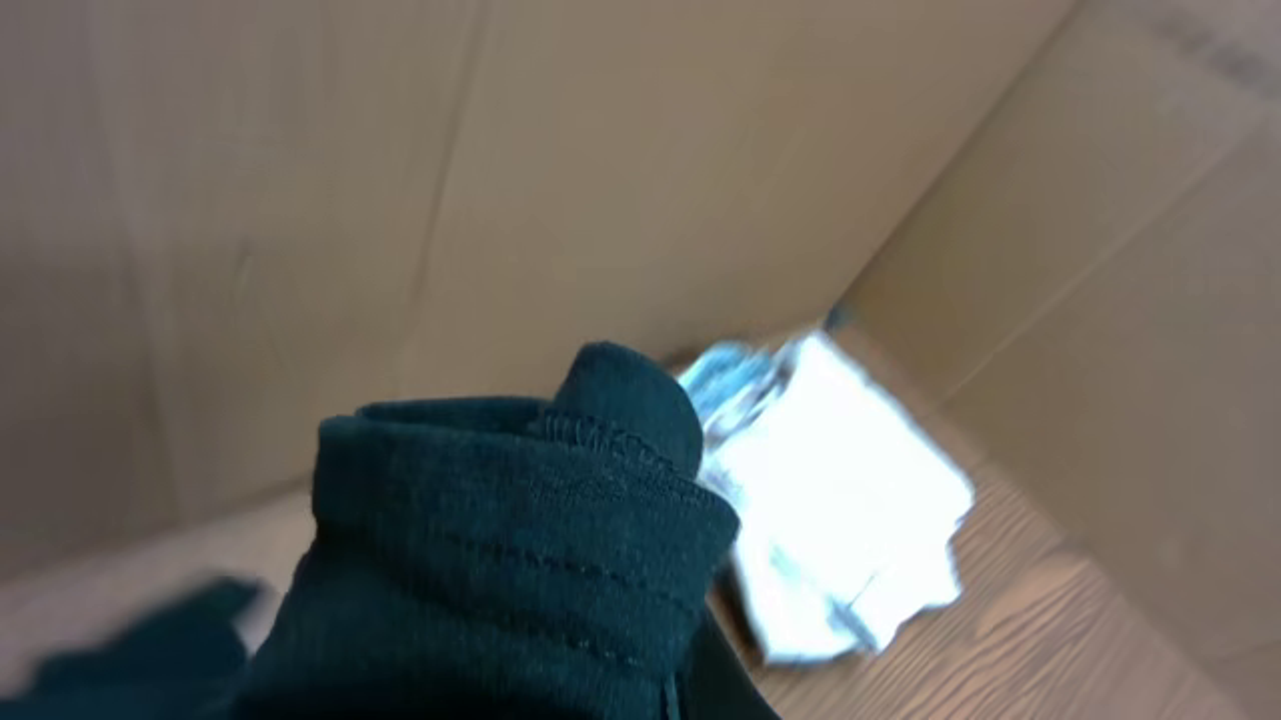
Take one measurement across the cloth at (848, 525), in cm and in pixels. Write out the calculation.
Physical size ≈ 29.5 cm
Edges: (786, 345), (889, 640)
Size in pixels = sqrt((889 - 786)^2 + (640 - 345)^2) = 312 px
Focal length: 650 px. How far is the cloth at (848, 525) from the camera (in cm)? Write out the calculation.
Depth = focal length * physical size / size in pixels = 650 * 29.5 / 312 = 61.5 cm
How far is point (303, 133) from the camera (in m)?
0.274
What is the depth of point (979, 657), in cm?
61.8
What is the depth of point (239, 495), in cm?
45.1
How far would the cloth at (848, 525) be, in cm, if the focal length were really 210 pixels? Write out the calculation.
Depth = focal length * physical size / size in pixels = 210 * 29.5 / 312 = 19.9 cm
